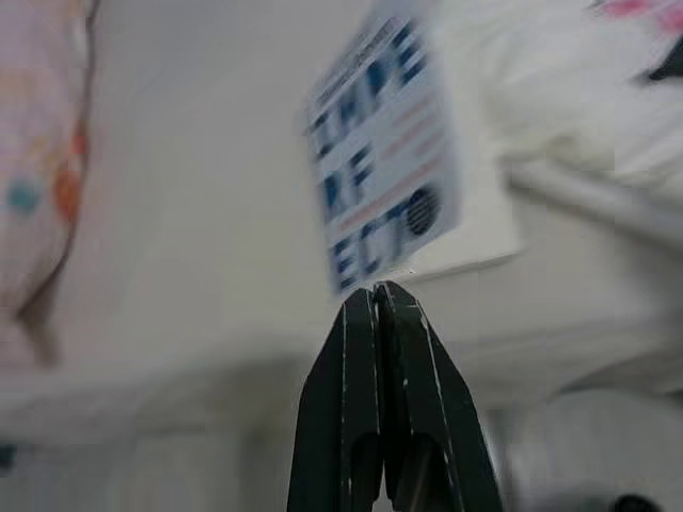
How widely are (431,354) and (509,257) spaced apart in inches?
11.48

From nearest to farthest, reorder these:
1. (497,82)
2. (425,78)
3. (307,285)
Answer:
(425,78) < (497,82) < (307,285)

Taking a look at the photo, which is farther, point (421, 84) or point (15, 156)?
point (15, 156)

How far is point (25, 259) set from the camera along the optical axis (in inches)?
15.26

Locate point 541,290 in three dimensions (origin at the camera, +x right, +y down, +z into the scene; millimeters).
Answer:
(147, 23, 336)

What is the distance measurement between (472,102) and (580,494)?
766 mm

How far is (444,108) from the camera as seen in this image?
27.0cm

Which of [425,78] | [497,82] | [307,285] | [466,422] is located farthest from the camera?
[307,285]

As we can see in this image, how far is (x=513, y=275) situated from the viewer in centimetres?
34.2

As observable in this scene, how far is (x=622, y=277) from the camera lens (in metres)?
0.328

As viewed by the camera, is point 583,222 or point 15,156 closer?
point 583,222

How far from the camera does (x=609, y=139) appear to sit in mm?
299

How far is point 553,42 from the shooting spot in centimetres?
34.0

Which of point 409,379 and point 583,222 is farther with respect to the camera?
point 583,222

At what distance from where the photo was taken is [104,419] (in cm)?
43.7

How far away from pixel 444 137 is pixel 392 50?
0.096 meters

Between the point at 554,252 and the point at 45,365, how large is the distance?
18.23 inches

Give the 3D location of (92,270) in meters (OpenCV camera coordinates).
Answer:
(-0.255, 0.009, 0.435)

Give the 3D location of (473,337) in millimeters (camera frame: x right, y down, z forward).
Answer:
(95, 59, 339)

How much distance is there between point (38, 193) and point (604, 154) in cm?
48.4

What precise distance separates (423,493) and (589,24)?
1.320ft

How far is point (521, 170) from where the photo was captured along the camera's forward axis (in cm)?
34.5

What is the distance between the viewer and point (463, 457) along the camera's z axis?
0.064m
